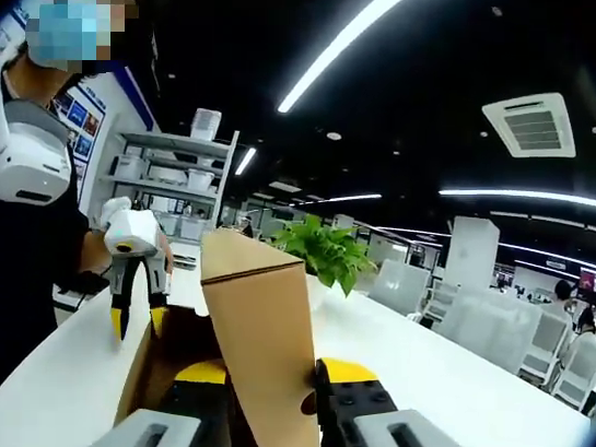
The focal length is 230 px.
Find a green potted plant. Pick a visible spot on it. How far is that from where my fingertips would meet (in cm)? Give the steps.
Where the fingertips would meet: at (286, 350), depth ≈ 12.8 cm
Green potted plant: at (330, 251), depth ≈ 72.6 cm
Ahead = object depth - fingertip depth = 72.6 - 12.8 = 59.8 cm
Right of the fingertips ≈ 19.4 cm
Down from the fingertips ≈ -7.1 cm
Distance = sqrt(ahead^2 + right^2 + down^2) = sqrt(59.8^2 + 19.4^2 + (-7.1)^2) = 63.3 cm
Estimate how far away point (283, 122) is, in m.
3.04
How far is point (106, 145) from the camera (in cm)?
185.9
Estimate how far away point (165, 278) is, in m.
0.32
